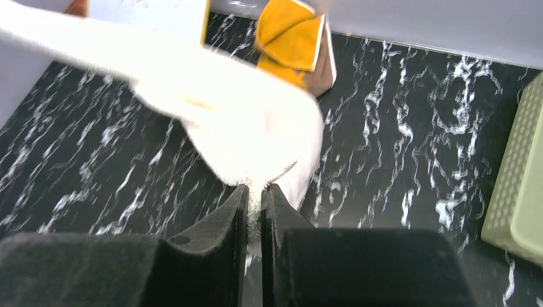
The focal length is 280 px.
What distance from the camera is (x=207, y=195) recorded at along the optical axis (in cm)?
46.6

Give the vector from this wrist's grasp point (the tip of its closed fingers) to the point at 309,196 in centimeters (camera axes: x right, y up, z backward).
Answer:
(6.8, -4.6, -29.1)

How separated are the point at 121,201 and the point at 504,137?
0.639m

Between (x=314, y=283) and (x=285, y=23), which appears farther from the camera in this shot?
(x=285, y=23)

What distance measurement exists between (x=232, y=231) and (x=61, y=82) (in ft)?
2.387

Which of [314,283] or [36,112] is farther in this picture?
[36,112]

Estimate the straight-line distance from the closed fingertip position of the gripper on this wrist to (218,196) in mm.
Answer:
327

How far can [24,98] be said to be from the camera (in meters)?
0.615

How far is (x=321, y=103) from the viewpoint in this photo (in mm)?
497

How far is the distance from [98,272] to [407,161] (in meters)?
0.469

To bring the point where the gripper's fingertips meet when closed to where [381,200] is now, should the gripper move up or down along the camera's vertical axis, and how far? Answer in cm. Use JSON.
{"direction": "down", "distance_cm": 5.0}

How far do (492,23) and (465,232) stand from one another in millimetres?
334

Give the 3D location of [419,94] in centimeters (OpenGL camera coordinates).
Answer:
(25.4, 10.6, -47.6)

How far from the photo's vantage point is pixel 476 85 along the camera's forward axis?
466 millimetres

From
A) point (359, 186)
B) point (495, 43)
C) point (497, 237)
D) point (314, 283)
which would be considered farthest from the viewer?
point (495, 43)

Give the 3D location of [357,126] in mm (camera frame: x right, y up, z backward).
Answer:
(146, 51, -471)

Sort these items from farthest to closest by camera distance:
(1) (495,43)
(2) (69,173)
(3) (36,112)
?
1. (3) (36,112)
2. (2) (69,173)
3. (1) (495,43)

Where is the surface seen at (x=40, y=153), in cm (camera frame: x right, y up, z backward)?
(-46.6, 0.7, -55.1)

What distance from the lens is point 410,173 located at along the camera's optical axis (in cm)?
43.0

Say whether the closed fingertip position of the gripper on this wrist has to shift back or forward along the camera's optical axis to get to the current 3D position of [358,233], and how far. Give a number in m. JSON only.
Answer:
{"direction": "back", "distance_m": 0.115}

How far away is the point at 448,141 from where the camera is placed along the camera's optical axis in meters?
0.439

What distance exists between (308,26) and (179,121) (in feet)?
0.994

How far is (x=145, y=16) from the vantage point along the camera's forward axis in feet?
1.808

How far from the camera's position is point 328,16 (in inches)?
21.45

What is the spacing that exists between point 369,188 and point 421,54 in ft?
0.908

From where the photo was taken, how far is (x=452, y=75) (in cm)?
47.9

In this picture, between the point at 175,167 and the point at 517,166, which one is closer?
the point at 517,166
